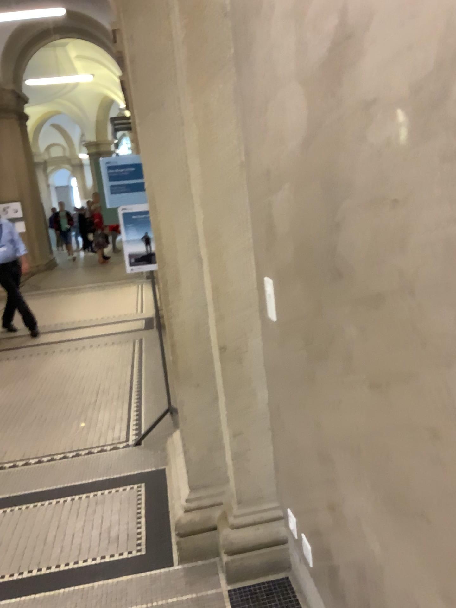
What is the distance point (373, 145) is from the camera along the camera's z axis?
2.77 ft

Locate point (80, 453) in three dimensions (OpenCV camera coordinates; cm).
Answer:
(-95, 97, 327)

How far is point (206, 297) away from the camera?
200 cm

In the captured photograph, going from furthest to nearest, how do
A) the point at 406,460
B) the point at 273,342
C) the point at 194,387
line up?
the point at 194,387 > the point at 273,342 > the point at 406,460

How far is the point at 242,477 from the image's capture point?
2.08 meters

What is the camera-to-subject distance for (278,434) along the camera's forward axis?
6.37 feet

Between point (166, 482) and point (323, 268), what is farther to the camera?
point (166, 482)

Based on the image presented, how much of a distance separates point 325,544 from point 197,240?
1.18 meters

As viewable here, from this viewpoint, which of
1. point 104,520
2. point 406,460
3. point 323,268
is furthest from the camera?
point 104,520

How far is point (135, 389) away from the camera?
13.7 feet

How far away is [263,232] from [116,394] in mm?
2865

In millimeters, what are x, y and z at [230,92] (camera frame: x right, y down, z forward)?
(5, -728, 1769)

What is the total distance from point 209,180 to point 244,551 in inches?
58.0

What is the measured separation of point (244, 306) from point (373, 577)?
103cm

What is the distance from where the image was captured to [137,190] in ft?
10.3

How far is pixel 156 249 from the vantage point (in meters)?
1.99

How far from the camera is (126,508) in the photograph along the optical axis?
8.62 feet

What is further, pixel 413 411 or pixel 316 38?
pixel 316 38

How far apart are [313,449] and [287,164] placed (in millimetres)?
810

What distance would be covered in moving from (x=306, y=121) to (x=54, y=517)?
2.36 metres

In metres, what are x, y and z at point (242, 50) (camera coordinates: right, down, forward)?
(0.04, -0.79, 1.60)

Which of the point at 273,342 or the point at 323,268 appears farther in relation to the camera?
the point at 273,342

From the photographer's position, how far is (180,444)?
2234 millimetres
